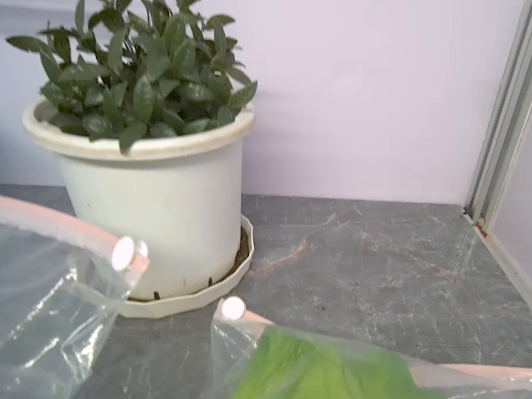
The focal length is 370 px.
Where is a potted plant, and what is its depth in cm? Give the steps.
Position in the image: (140, 116)
Edges: (62, 173), (241, 65)
Size in the image = sqrt((241 - 62)**2 + (173 - 65)**2) = 209 px
Actual size ~ 14.8 cm
Depth = focal length * actual size / size in the image = 370 * 14.8 / 209 = 26.2 cm
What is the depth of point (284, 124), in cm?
47.6
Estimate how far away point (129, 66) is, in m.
0.260
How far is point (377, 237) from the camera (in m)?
0.444
